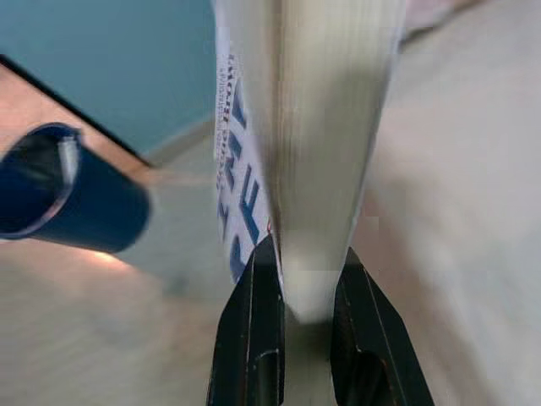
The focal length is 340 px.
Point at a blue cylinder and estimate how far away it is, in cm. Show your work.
Position in the image: (106, 215)
Endpoints: (67, 244), (81, 142)
Span in pixels = sqrt((81 - 67)^2 + (244 - 142)^2) = 103 px
Real span: about 24.7 cm
Depth = focal length * real span / span in pixels = 340 * 24.7 / 103 = 81.5 cm
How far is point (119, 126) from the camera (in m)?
0.906
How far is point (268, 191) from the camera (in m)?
0.065
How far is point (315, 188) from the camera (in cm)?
6.0
